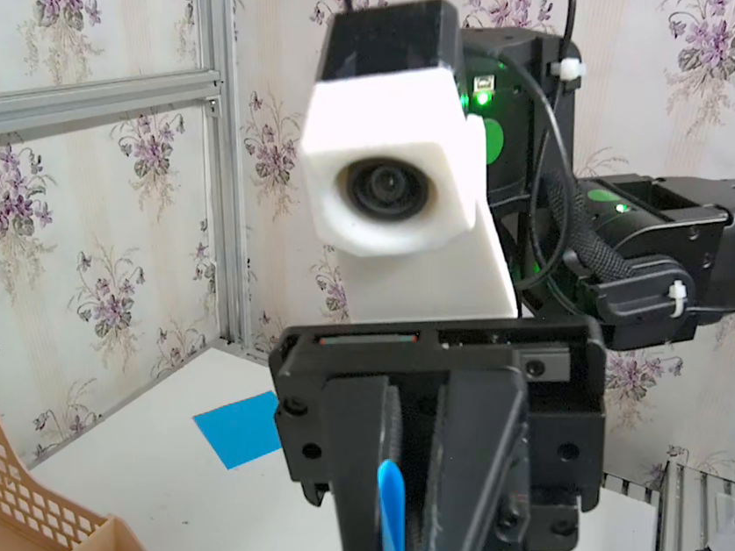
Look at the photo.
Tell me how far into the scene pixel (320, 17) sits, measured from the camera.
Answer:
841 mm
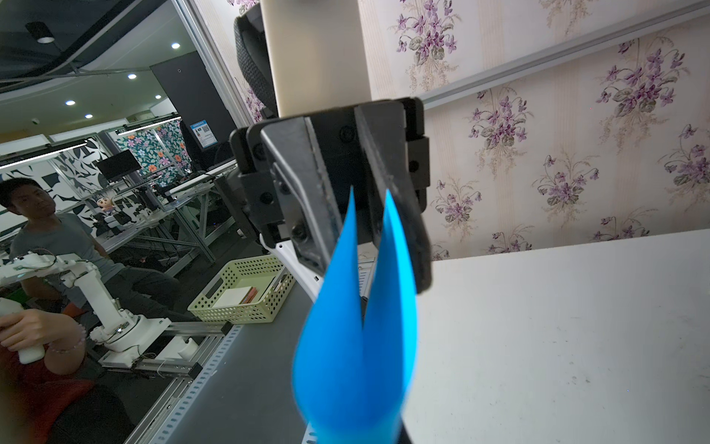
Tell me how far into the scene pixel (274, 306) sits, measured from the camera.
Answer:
724 mm
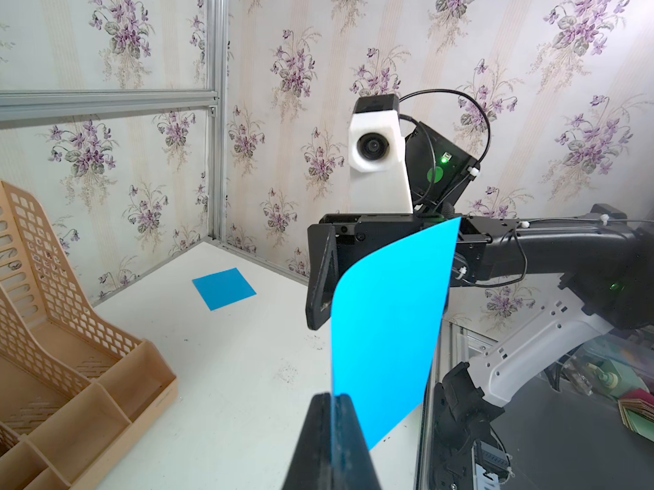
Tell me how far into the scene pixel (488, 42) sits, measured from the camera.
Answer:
571 mm
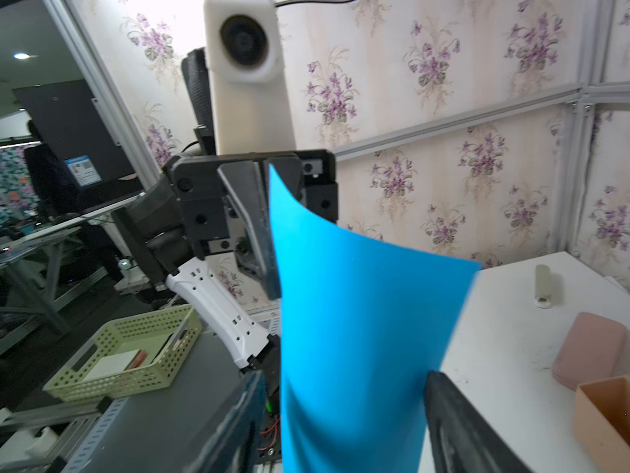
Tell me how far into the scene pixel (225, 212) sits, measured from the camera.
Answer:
171 mm
